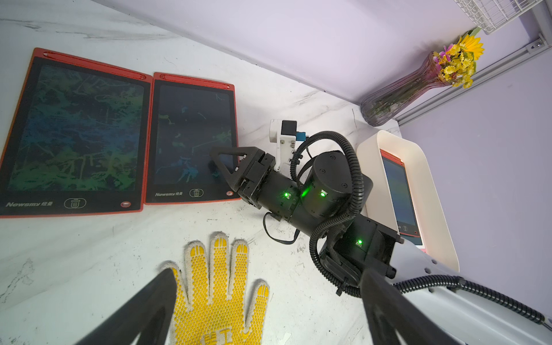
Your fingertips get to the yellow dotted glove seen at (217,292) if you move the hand 8.1 centimeters to the left, 19.2 centimeters down and 11.6 centimeters forward.
